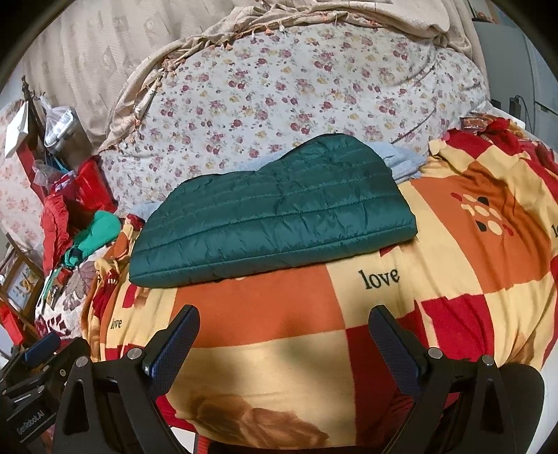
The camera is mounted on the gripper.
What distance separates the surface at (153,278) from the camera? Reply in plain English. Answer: From where the picture was taken, the surface at (153,278) is about 30.4 centimetres away.
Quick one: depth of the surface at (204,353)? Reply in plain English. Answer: The camera sees the surface at (204,353) at a depth of 24.1 centimetres.
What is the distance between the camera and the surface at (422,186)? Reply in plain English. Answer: The surface at (422,186) has a depth from the camera of 35.9 centimetres.
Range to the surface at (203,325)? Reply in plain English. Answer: The surface at (203,325) has a depth from the camera of 26.9 centimetres.
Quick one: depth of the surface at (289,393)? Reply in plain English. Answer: The surface at (289,393) has a depth from the camera of 18.9 centimetres.
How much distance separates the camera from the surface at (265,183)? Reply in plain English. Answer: The surface at (265,183) lies at roughly 32.3 centimetres from the camera.
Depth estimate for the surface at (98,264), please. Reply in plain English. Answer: Looking through the camera, the surface at (98,264) is about 40.1 centimetres away.
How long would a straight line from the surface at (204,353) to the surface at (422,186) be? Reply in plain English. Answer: The estimated distance from the surface at (422,186) to the surface at (204,353) is 48.2 centimetres.
